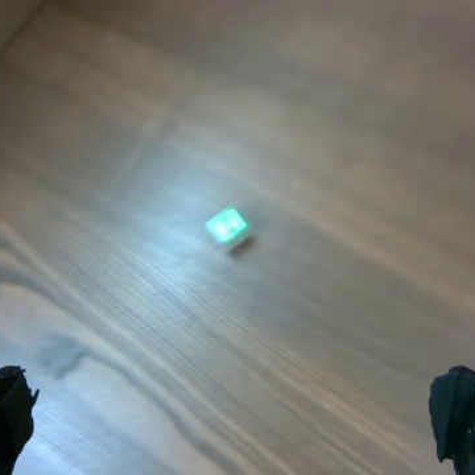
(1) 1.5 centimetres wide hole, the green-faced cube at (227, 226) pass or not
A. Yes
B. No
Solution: B. No
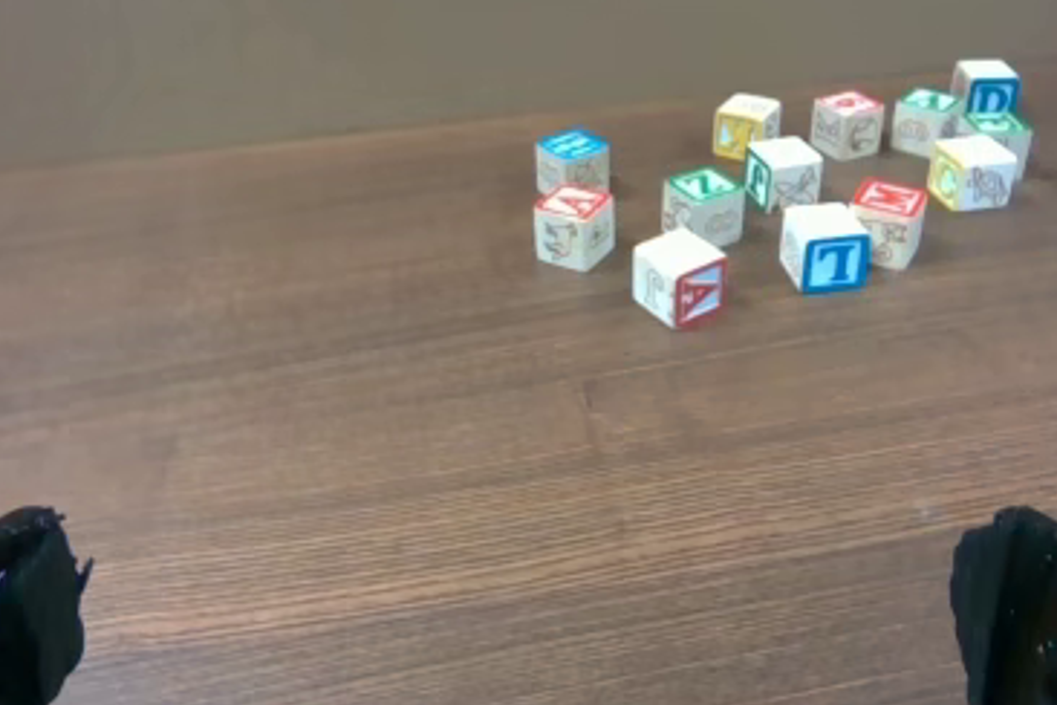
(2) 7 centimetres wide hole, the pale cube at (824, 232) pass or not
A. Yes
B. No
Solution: A. Yes
